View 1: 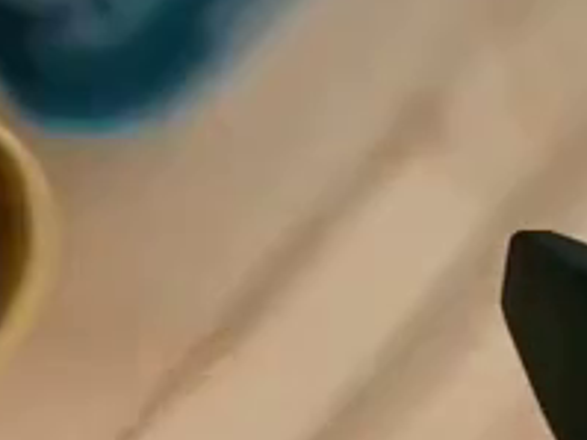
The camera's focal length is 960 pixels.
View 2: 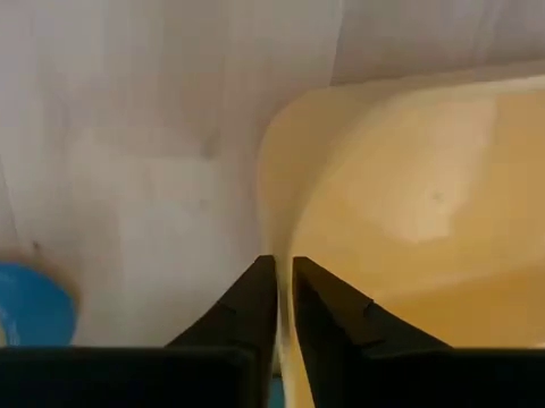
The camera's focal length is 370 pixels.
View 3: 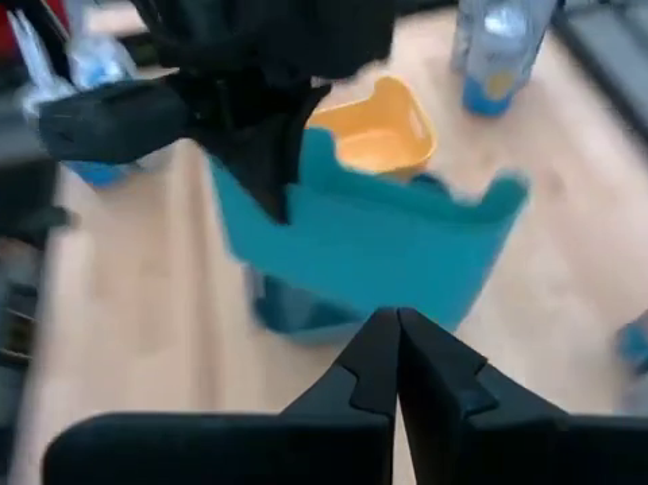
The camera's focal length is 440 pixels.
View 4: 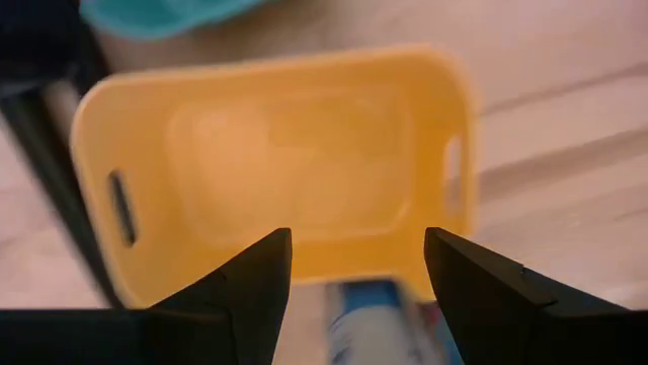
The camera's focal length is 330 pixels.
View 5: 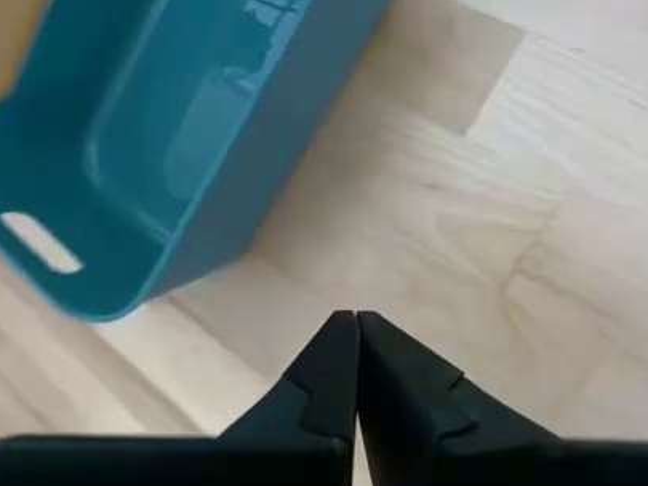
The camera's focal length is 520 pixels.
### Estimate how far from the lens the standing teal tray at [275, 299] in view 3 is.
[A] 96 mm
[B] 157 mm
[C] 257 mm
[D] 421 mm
[D]

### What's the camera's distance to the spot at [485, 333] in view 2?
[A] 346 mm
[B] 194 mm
[B]

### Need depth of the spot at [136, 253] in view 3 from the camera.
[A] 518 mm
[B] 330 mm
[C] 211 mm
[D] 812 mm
[A]

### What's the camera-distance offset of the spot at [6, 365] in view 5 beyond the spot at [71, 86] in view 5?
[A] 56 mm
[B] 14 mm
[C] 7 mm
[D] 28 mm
[A]

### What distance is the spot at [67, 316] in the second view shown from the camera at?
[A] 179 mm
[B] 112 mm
[A]

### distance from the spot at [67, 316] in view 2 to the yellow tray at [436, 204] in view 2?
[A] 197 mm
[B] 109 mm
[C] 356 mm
[A]

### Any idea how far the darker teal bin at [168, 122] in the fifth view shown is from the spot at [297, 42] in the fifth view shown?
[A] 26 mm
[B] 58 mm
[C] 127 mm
[C]

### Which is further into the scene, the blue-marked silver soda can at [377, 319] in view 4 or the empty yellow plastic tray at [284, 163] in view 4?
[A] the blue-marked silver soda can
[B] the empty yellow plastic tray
[B]

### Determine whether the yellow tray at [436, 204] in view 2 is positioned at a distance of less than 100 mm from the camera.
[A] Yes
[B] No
[B]

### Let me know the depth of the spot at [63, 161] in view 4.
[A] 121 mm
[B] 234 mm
[B]

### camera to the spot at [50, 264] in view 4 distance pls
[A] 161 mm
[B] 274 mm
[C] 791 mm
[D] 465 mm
[B]

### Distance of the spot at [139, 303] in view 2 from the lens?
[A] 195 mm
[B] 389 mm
[A]

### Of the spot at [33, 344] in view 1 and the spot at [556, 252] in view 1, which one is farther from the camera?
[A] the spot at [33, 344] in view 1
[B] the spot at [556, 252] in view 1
[A]

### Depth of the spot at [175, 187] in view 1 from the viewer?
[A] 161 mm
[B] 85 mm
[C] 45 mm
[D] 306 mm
[D]

